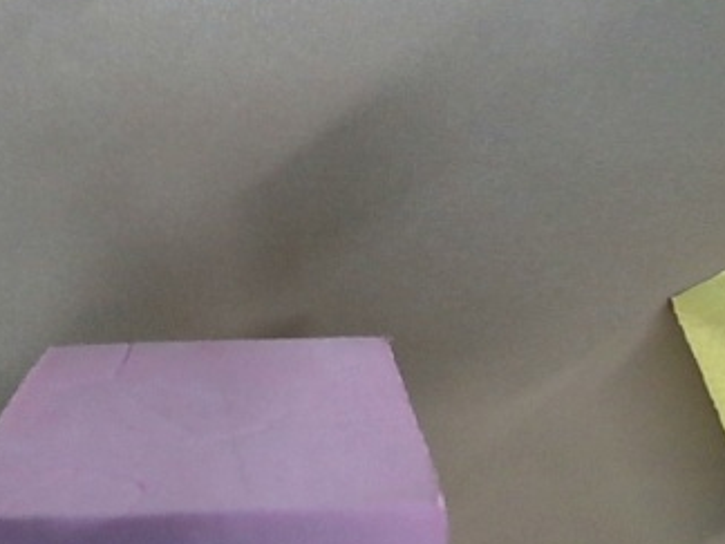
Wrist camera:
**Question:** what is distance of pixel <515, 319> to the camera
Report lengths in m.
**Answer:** 0.226 m

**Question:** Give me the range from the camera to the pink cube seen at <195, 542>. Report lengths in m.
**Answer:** 0.105 m

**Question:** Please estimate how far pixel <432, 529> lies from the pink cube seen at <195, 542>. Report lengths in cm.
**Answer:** 2.9 cm

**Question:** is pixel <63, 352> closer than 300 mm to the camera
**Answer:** Yes

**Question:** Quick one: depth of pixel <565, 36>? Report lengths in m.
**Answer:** 0.205 m

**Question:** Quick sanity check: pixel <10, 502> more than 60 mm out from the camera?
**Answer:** Yes

